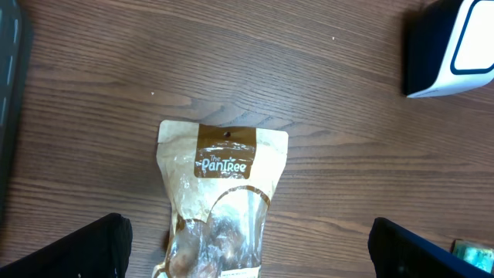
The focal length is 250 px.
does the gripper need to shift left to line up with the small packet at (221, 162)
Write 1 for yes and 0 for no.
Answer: 1
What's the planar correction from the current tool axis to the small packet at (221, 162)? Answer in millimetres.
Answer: Left 29 millimetres, down 79 millimetres.
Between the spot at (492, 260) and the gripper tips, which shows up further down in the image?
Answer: The spot at (492, 260).
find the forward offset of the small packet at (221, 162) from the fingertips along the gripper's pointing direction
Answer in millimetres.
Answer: 177 millimetres.
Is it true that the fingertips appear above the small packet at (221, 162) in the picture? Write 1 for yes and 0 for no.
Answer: 0.
